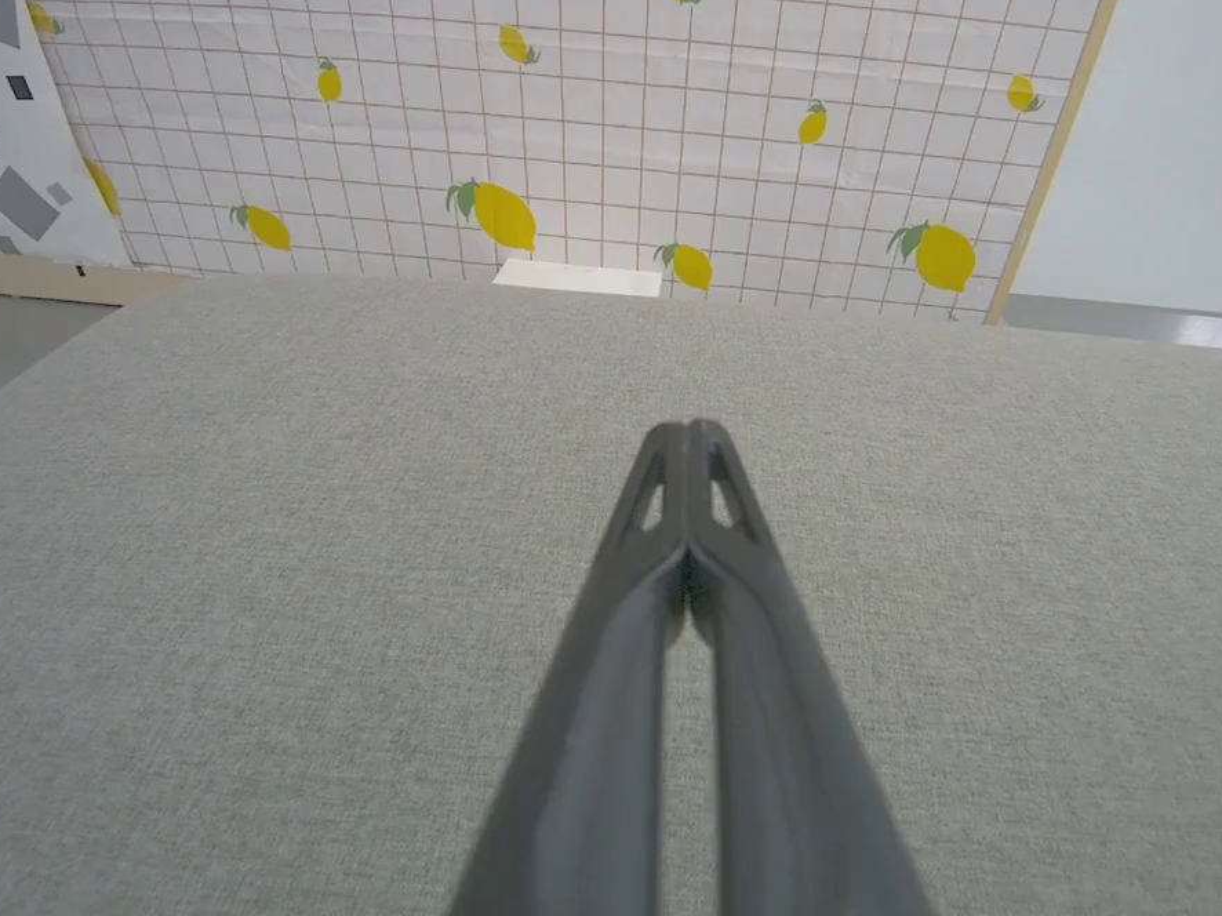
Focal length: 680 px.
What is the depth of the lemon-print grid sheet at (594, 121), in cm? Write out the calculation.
Physical span ≈ 125.1 cm
Opposite edges: (72, 121), (1055, 121)
Span in pixels = 1055 - 72 = 983 px
Distance = focal length × physical span / span in pixels = 680 × 125.1 / 983 = 86.5 cm
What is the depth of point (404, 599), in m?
0.220
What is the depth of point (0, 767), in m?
0.173
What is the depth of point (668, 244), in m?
0.914
